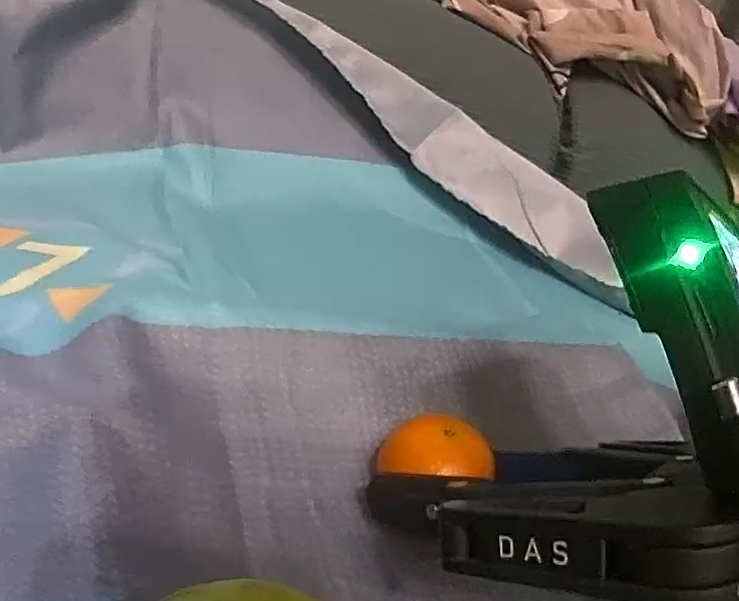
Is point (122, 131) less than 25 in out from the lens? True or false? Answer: true
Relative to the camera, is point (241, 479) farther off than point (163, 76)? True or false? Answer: false
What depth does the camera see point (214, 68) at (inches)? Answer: 17.1
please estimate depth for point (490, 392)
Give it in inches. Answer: 11.5
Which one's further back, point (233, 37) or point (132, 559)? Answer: point (233, 37)
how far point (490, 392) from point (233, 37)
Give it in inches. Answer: 12.5
